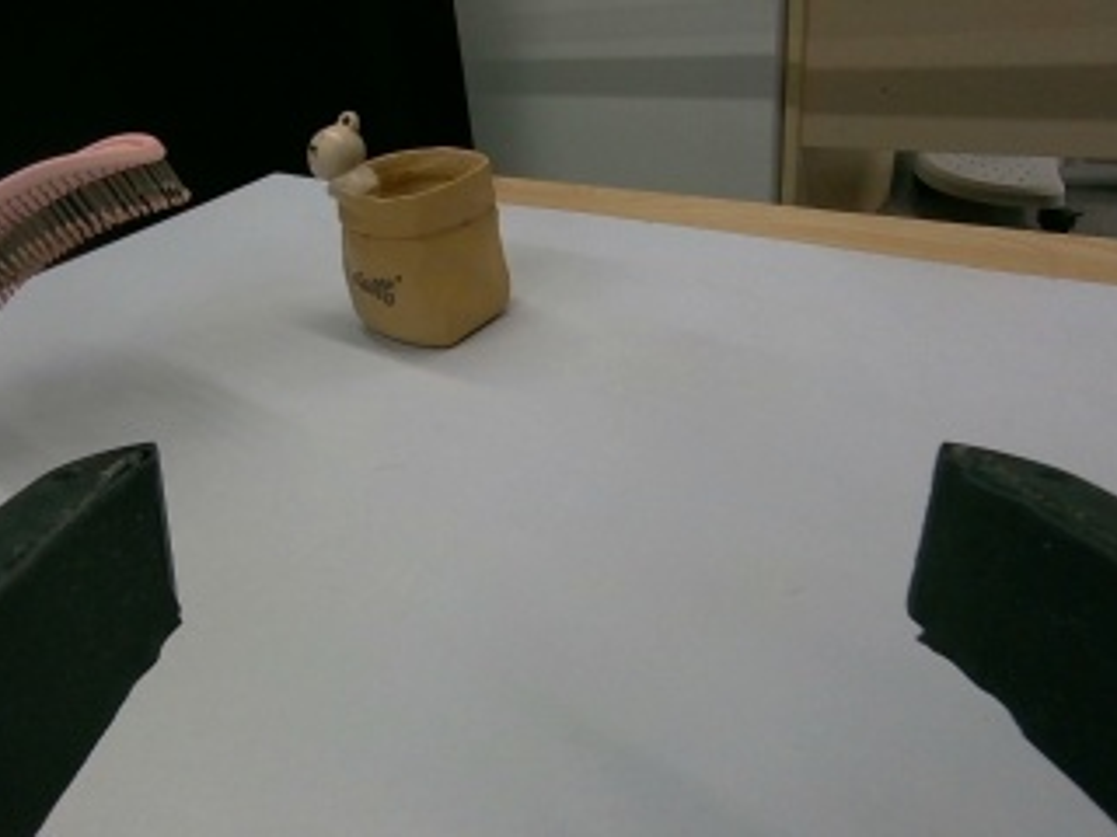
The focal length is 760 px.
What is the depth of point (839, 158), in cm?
154.7
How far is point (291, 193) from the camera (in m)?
0.644
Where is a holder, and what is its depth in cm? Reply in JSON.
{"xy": [424, 245], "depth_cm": 33.9}
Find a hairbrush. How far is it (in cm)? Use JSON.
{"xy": [29, 210], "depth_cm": 30.9}
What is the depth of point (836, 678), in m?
0.190
